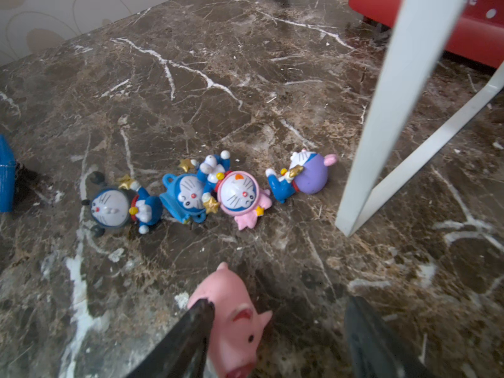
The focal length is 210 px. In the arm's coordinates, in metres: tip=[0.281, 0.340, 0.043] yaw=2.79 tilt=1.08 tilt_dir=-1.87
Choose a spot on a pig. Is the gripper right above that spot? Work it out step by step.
Pig: at (236, 335)
Going straight down, the gripper lands at: (286, 316)
Offset right in the picture ~ -0.022 m
Offset up in the picture ~ -0.010 m
Picture right, in the arm's axes = (cos(yaw), sin(yaw)) = (cos(2.79), sin(2.79)) = (-0.939, 0.344)
Picture up, in the arm's axes = (-sin(yaw), cos(yaw)) = (-0.344, -0.939)
Move = offset right * picture right + offset up * picture up = -0.022 * (-0.939, 0.344) + (-0.010) * (-0.344, -0.939) = (0.024, 0.002) m
Target = tip + move = (0.281, 0.340) + (0.024, 0.002) = (0.305, 0.342) m
Length of the move = sqrt(0.024**2 + 0.002**2) = 0.024 m
Lined up (within 0.02 m)? 0.024 >= 0.02, so no
